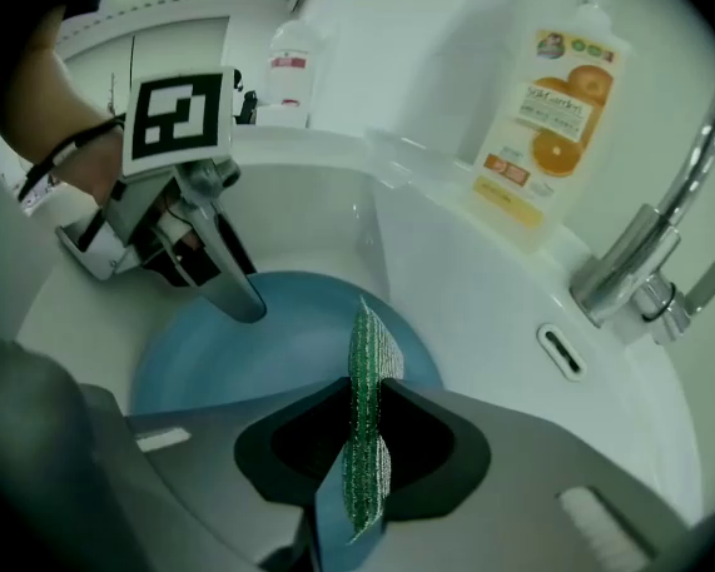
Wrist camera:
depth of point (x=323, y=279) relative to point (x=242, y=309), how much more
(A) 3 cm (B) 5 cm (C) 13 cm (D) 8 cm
B
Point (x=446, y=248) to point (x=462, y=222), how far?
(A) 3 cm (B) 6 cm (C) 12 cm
A
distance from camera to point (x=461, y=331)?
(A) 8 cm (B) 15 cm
B
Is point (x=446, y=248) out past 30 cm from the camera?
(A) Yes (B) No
B
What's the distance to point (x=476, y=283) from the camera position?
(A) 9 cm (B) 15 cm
B
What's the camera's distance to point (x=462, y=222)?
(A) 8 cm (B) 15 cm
B
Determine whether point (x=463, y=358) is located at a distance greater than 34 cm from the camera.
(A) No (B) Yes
A
